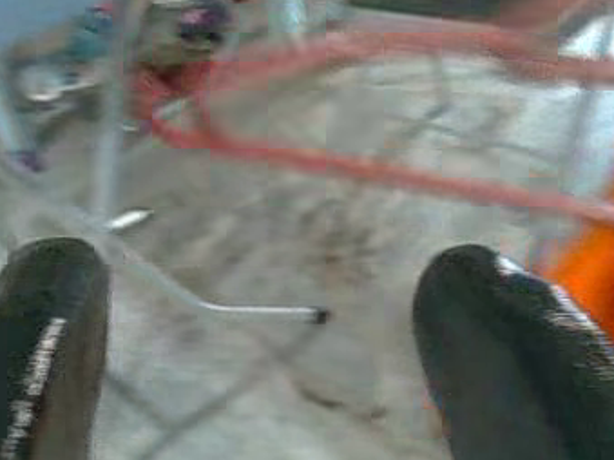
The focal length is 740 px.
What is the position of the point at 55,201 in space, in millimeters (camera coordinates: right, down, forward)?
(-299, -33, 851)

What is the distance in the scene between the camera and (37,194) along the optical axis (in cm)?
83.2

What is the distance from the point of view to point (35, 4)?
1.731ft

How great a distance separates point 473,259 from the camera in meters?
0.10

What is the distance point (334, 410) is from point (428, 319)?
995 mm

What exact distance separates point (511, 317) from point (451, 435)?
2.2 centimetres

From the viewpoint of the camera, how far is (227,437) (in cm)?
104.5

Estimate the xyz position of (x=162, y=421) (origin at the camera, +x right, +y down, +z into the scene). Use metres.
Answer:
(-0.216, 0.285, 1.080)

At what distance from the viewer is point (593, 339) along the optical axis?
79mm

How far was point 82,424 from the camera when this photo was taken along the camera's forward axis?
0.08 meters

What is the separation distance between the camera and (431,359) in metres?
0.10

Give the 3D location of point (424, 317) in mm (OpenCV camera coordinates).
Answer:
(16, 12, 104)

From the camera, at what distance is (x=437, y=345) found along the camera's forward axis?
10.1cm

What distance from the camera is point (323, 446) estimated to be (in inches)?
40.13
